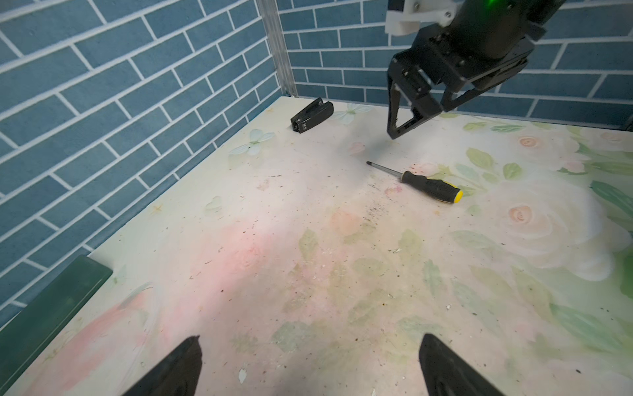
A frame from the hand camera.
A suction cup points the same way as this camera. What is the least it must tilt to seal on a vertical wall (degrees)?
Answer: 45
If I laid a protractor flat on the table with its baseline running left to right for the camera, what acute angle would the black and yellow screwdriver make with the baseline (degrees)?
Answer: 40
